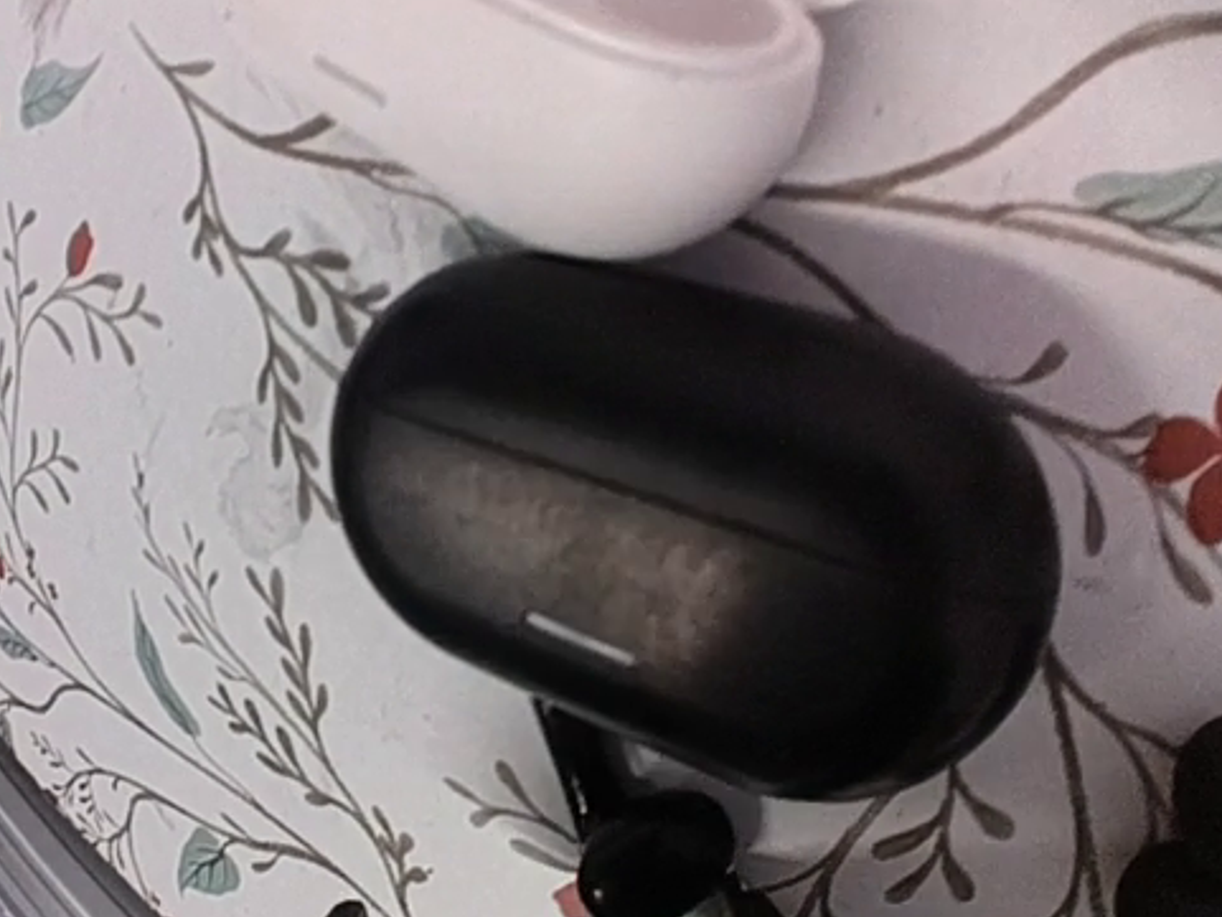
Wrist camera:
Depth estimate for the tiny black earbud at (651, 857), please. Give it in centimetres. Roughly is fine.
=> ~9 centimetres
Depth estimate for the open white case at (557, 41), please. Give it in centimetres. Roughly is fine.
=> ~5 centimetres
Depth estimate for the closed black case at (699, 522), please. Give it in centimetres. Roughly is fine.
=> ~6 centimetres
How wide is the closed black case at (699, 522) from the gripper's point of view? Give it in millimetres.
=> ~36 millimetres
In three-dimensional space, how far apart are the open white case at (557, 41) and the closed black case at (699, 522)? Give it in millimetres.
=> ~35 millimetres
